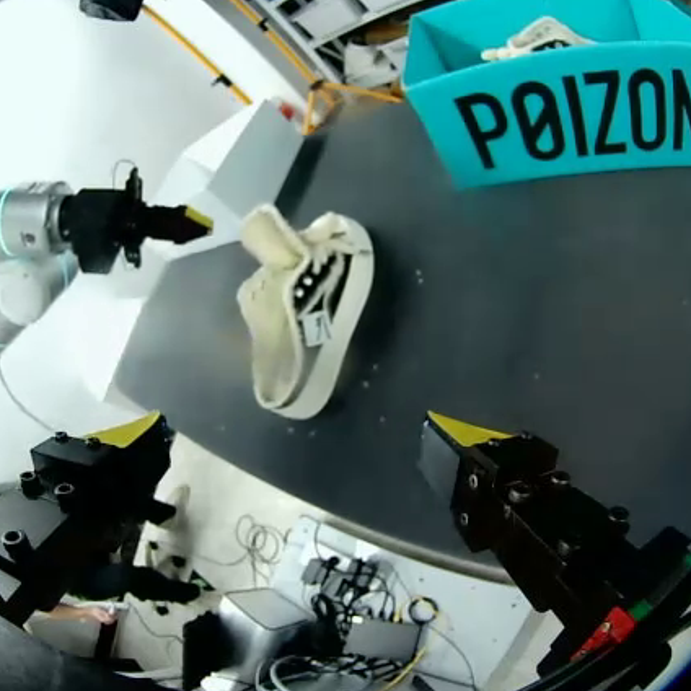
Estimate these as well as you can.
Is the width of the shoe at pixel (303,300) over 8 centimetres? yep
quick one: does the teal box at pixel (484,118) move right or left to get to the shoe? left
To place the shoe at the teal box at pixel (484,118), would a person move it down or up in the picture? up
